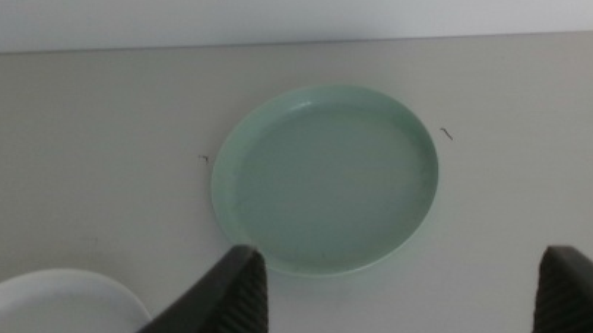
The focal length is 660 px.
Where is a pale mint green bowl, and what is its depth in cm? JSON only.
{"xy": [324, 180], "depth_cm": 54.8}
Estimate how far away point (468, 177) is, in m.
0.54
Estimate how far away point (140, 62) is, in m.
0.65
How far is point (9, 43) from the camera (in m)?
0.67
